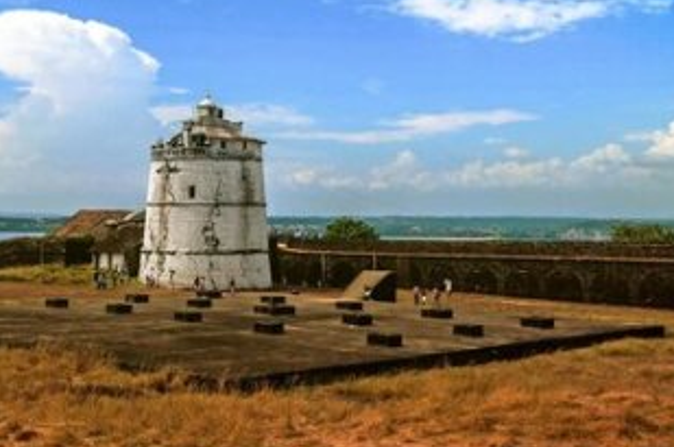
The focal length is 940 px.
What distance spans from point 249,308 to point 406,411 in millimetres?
14665

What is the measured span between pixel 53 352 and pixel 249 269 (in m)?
28.3

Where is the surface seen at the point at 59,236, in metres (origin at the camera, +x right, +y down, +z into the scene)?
(-17.13, 0.86, 56.30)

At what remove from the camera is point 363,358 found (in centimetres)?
1638

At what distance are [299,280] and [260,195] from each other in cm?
570

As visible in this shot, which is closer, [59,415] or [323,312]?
[59,415]

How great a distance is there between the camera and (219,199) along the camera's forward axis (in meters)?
43.3

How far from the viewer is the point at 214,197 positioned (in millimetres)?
43243

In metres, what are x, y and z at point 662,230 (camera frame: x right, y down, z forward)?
(24.02, 0.45, 74.75)

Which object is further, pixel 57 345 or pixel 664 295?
pixel 664 295

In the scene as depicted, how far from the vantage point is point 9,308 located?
25.0 m

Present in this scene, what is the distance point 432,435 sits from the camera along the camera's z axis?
37.0ft

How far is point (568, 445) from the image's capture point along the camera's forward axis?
1066cm

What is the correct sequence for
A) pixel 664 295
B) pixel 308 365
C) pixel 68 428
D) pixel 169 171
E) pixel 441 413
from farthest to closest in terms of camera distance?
pixel 169 171
pixel 664 295
pixel 308 365
pixel 441 413
pixel 68 428

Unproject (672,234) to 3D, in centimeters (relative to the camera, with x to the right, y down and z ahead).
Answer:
(2395, 75, 7222)

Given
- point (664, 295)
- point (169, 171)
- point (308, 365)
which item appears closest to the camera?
point (308, 365)

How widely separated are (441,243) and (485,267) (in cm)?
1358

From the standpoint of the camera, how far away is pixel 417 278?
142 feet

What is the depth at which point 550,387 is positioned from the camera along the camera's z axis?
14911 mm

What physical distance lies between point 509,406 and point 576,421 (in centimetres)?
113

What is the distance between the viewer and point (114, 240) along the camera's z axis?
170ft

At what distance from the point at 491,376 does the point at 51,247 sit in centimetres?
4011

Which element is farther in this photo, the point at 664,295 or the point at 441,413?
the point at 664,295
